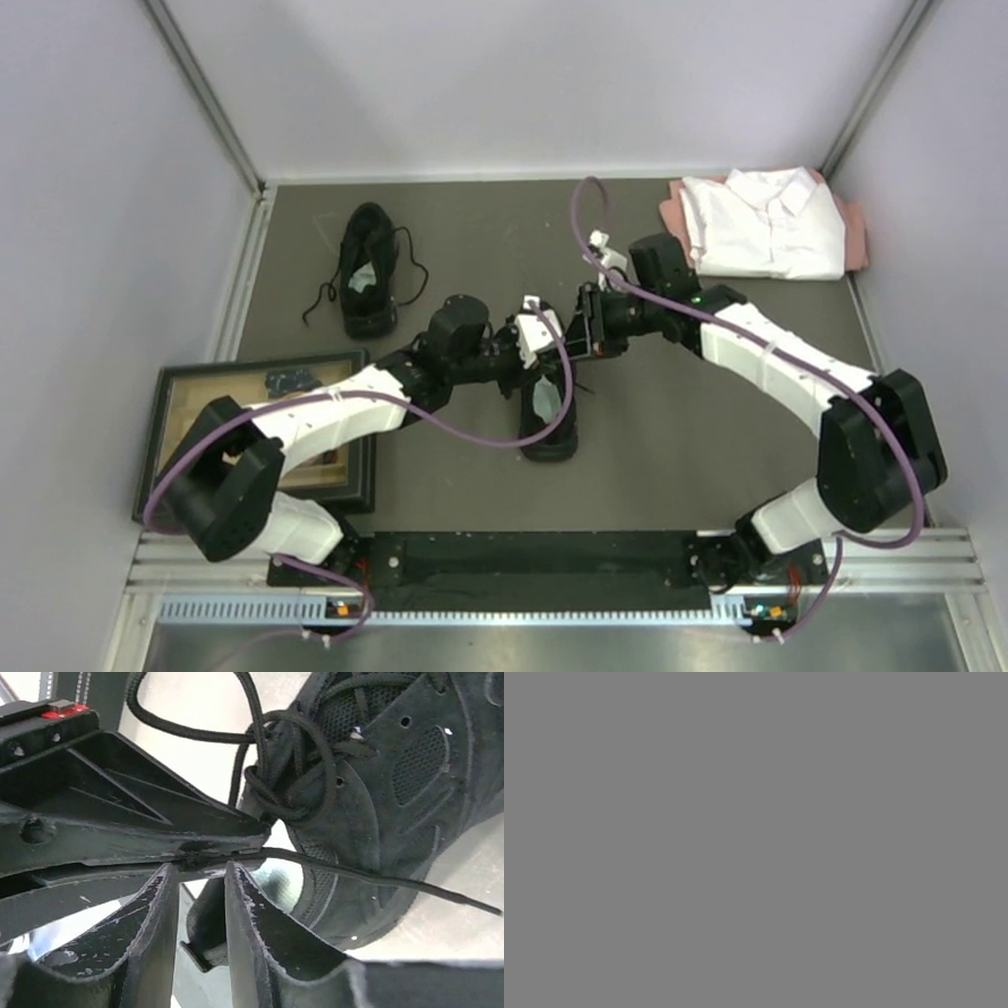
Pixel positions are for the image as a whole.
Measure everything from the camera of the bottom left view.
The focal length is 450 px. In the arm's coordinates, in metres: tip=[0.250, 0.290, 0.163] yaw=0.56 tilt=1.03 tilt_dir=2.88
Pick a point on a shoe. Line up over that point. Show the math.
Shoe: pixel (439, 738)
Spot straight below the gripper: (215, 866)
Error right in the picture ≈ 0.044 m
Error up in the picture ≈ 0.044 m
Picture right, in the arm's axes = (cos(yaw), sin(yaw)) = (cos(0.56), sin(0.56)) = (0.847, 0.531)
Picture up, in the arm's axes = (-sin(yaw), cos(yaw)) = (-0.531, 0.847)
Move = error right · picture right + error up · picture up = 0.044 · (0.847, 0.531) + 0.044 · (-0.531, 0.847) = (0.014, 0.061) m
New position = tip + move = (0.250, 0.290) + (0.014, 0.061) = (0.264, 0.351) m
Distance to move = √(0.014² + 0.061²) = 0.063 m
Lined up before moving (within 0.02 m)? 0.063 ≥ 0.02, so no
